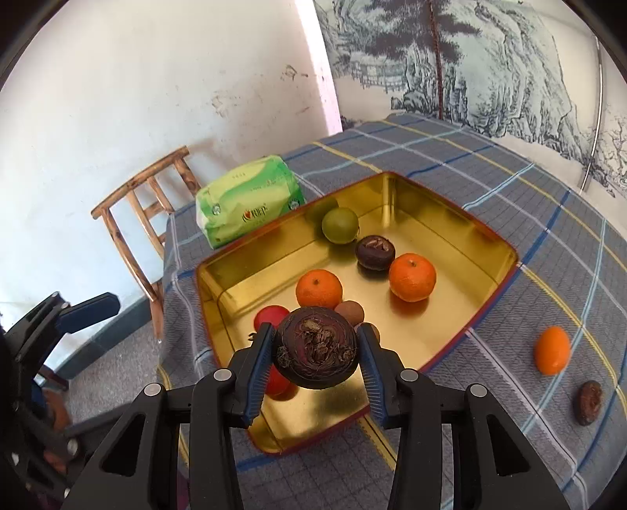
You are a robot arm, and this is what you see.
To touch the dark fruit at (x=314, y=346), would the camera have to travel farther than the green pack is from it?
no
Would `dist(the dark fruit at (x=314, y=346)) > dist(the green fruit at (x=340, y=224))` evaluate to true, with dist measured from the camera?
no
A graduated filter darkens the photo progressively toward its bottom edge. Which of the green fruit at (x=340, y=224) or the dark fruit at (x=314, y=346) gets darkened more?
the dark fruit
